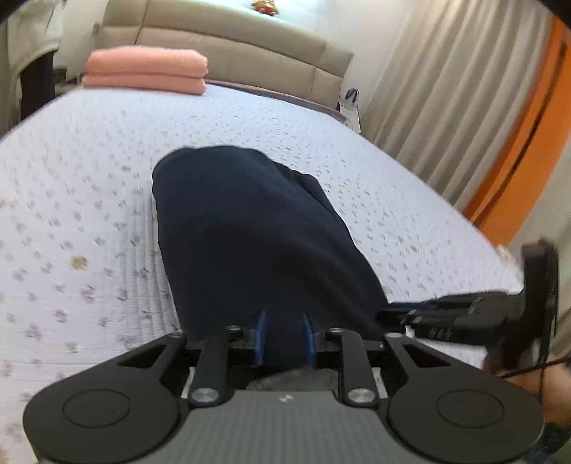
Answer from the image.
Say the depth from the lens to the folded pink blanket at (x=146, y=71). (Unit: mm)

909 mm

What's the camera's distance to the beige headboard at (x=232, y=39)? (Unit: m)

1.387 m

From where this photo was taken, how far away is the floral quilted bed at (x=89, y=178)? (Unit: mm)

346 mm

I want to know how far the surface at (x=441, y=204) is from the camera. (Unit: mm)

1064 mm

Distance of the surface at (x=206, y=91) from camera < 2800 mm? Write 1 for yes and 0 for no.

1

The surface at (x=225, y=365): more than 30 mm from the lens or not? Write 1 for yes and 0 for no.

1

